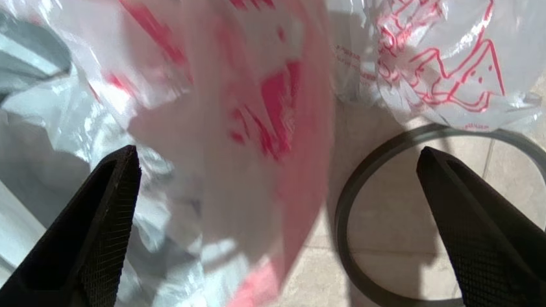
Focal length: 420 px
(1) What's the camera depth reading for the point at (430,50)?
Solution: 32.8 cm
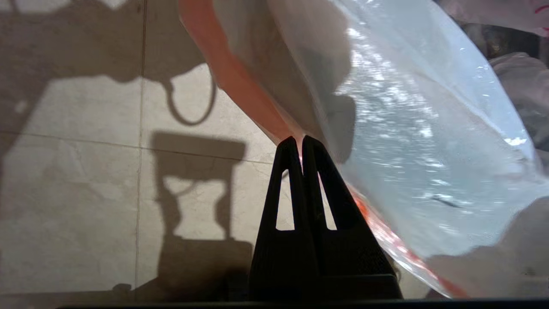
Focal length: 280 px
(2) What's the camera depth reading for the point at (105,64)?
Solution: 36.7 cm
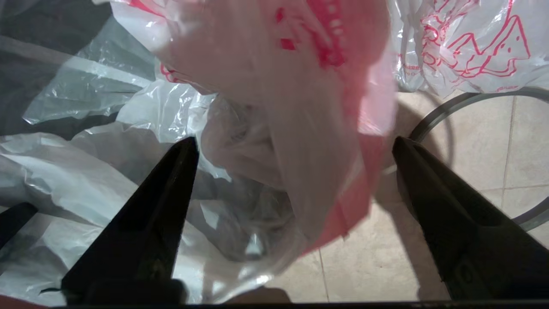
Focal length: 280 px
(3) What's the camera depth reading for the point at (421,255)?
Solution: 49.6 cm
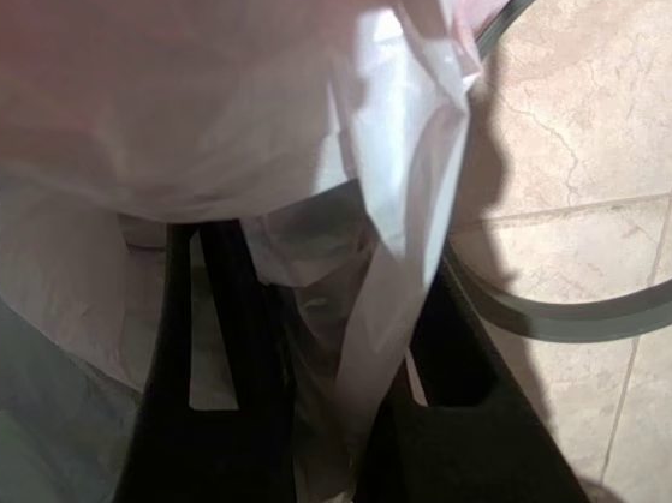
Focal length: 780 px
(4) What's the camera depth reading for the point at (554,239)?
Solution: 45.8 cm
